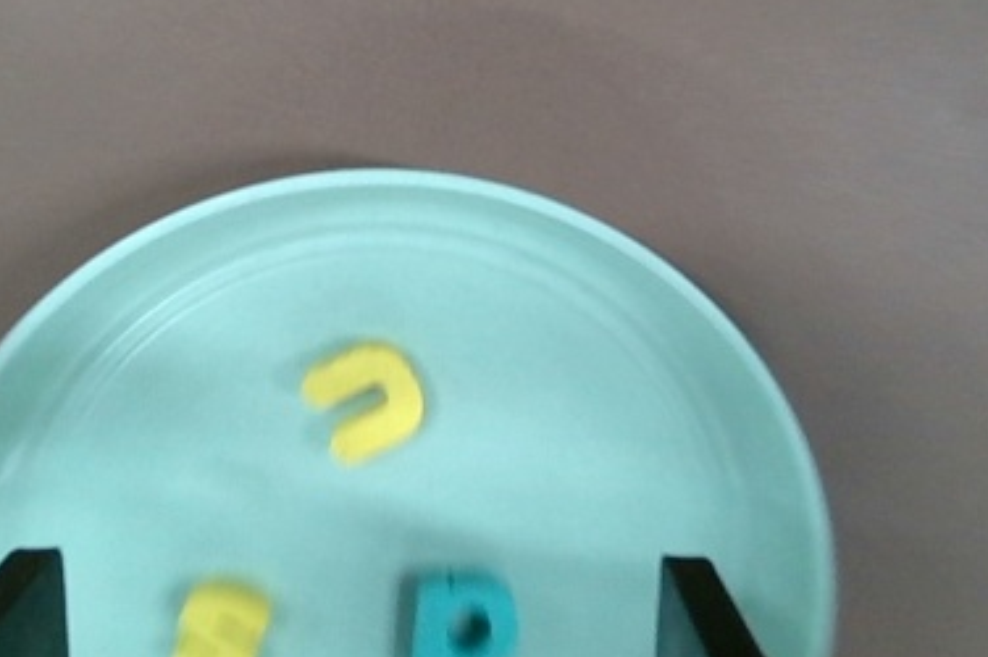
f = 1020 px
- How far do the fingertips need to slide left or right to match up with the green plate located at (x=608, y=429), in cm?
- Estimate: 5.1 centimeters right.
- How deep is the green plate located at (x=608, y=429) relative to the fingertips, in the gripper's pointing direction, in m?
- 0.073 meters ahead.
